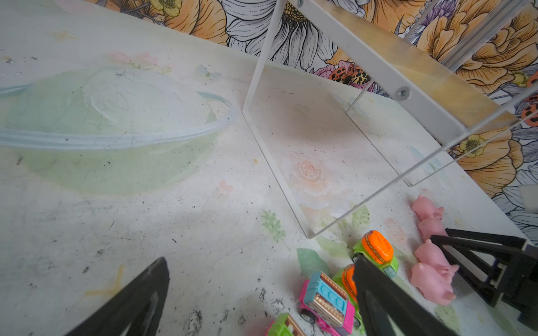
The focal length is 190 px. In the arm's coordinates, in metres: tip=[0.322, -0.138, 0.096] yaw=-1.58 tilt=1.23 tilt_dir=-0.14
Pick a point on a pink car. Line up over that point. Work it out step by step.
Pink car: at (309, 315)
Going straight down, the gripper lands at: (222, 300)
Offset right in the picture ≈ 0.072 m
Offset up in the picture ≈ -0.008 m
Picture right, in the arm's axes = (cos(yaw), sin(yaw)) = (cos(-1.58), sin(-1.58)) = (-0.009, -1.000)
Picture up, in the arm's axes = (-sin(yaw), cos(yaw)) = (1.000, -0.009)
Move = offset right × picture right + offset up × picture up = 0.072 × (-0.009, -1.000) + (-0.008) × (1.000, -0.009) = (-0.009, -0.072) m
New position = tip + move = (0.322, -0.138) + (-0.009, -0.072) = (0.313, -0.210) m
Distance to move = √((-0.009)² + (-0.072)²) = 0.073 m
Lined up before the move (within 0.02 m)? 0.073 ≥ 0.02, so no
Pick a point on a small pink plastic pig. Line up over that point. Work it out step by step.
Small pink plastic pig: at (434, 286)
Going straight down, the gripper lands at: (222, 300)
Offset right in the picture ≈ 0.245 m
Offset up in the picture ≈ 0.021 m
Picture right, in the arm's axes = (cos(yaw), sin(yaw)) = (cos(-1.58), sin(-1.58)) = (-0.009, -1.000)
Picture up, in the arm's axes = (-sin(yaw), cos(yaw)) = (1.000, -0.009)
Move = offset right × picture right + offset up × picture up = 0.245 × (-0.009, -1.000) + 0.021 × (1.000, -0.009) = (0.019, -0.245) m
New position = tip + move = (0.322, -0.138) + (0.019, -0.245) = (0.341, -0.383) m
Distance to move = √(0.019² + (-0.245)²) = 0.246 m
Lined up before the move (within 0.02 m)? 0.246 ≥ 0.02, so no
